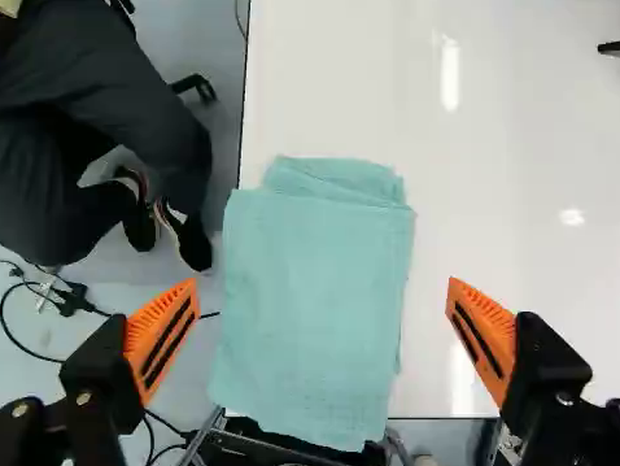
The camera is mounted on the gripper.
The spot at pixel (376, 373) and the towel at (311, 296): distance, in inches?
3.8
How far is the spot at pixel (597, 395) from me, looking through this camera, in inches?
12.7
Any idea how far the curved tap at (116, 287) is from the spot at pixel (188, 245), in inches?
curved tap not found
